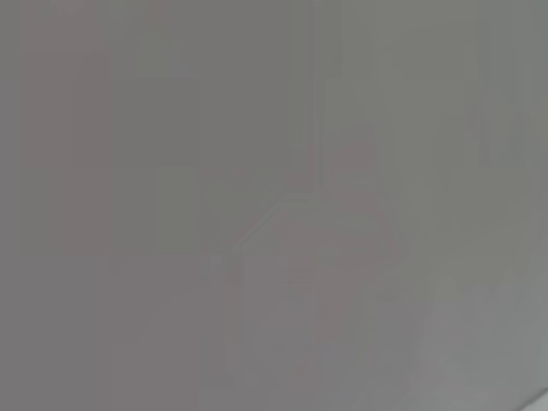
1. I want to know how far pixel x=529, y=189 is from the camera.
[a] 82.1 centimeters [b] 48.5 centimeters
b
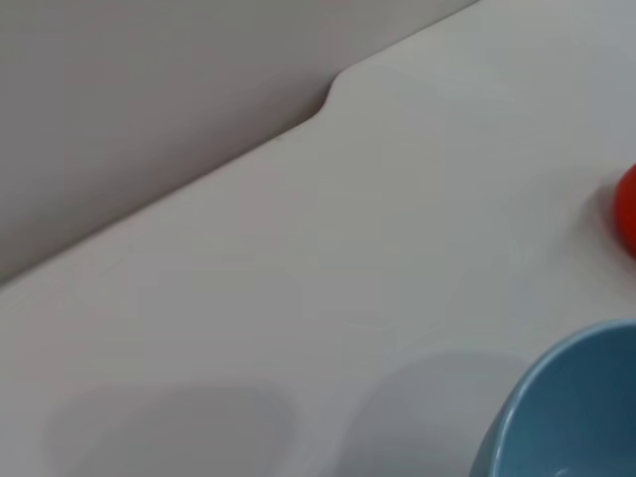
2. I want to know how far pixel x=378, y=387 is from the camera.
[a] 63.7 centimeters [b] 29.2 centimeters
b
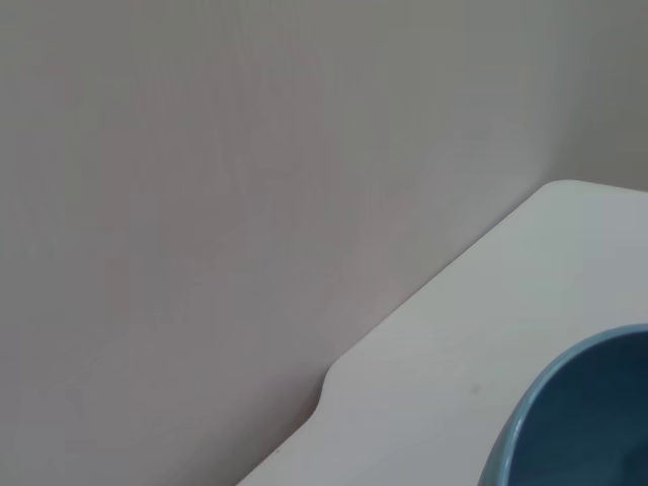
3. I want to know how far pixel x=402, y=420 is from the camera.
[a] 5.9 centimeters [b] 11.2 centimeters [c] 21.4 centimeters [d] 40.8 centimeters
d
